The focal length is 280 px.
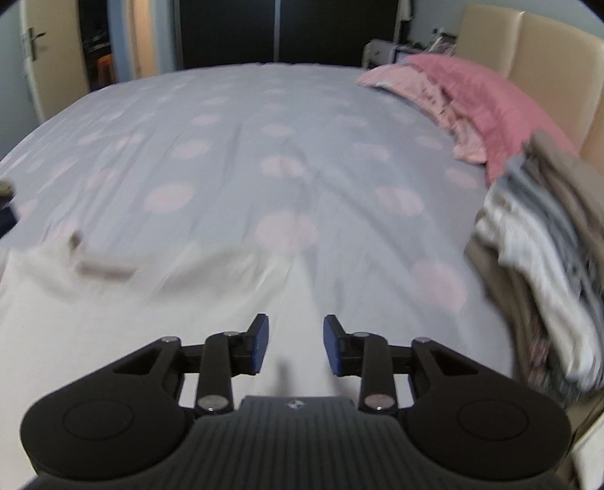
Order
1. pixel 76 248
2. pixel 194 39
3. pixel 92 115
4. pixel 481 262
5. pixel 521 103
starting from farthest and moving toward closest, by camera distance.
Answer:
pixel 194 39
pixel 92 115
pixel 521 103
pixel 481 262
pixel 76 248

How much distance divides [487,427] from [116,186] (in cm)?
49.7

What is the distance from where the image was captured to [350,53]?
5.708 ft

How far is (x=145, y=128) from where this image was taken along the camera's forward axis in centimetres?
54.0

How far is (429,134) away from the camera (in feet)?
1.949

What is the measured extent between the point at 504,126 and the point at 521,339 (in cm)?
46.7

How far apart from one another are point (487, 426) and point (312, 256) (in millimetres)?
262

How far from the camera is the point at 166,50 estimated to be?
1555 millimetres

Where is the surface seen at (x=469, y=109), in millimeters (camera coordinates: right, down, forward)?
(422, -356, 544)

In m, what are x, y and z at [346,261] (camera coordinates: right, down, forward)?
(0.048, 0.010, 0.298)

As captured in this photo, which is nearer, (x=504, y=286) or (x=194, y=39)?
(x=504, y=286)

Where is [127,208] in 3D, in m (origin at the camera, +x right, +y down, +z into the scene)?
(-0.245, -0.061, 0.339)

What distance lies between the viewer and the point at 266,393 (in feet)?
0.651

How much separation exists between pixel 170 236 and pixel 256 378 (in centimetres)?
19.6

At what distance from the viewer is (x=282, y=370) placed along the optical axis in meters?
0.213

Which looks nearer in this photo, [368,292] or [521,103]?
[368,292]

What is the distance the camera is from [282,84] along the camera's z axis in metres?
0.799

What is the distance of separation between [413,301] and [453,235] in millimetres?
138

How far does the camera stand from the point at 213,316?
0.794ft

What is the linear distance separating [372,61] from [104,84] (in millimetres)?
3335

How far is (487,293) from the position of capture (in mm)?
276

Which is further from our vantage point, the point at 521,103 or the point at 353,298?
the point at 521,103

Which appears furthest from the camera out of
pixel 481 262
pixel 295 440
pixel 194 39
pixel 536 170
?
pixel 194 39
